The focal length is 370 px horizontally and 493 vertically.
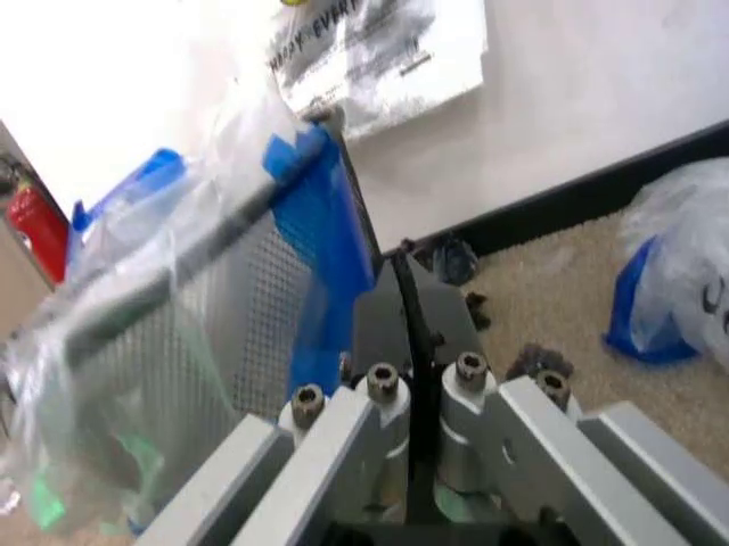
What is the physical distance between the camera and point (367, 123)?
45.4cm

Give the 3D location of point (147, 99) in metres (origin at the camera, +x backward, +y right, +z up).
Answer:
(-0.635, -0.376, 0.231)

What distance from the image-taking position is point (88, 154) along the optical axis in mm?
731

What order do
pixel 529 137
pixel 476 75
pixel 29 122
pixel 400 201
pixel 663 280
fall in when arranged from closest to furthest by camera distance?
1. pixel 663 280
2. pixel 476 75
3. pixel 529 137
4. pixel 400 201
5. pixel 29 122

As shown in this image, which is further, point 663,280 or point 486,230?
point 486,230

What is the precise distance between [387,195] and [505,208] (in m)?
0.17

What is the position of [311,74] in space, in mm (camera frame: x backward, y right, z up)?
(-466, -66, 191)

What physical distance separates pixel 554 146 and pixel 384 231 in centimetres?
25.7

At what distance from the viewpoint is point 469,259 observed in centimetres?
54.6

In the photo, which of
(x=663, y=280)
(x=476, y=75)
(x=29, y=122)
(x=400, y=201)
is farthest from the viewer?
(x=29, y=122)

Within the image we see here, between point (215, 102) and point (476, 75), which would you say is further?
point (215, 102)

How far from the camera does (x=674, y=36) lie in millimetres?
397

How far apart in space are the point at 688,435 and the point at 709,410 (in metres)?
0.02

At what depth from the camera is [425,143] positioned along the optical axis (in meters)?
0.53

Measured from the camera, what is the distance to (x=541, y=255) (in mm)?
499

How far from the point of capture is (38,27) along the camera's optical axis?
0.64 meters

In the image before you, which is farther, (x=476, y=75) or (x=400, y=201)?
(x=400, y=201)

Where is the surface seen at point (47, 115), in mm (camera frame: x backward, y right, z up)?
(-722, -627, 239)

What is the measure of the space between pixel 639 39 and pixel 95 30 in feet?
2.58

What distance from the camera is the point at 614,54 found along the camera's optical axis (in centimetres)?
41.8

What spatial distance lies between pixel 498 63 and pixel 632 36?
140 mm

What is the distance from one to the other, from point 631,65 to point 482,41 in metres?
0.19

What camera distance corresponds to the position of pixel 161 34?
1.892ft
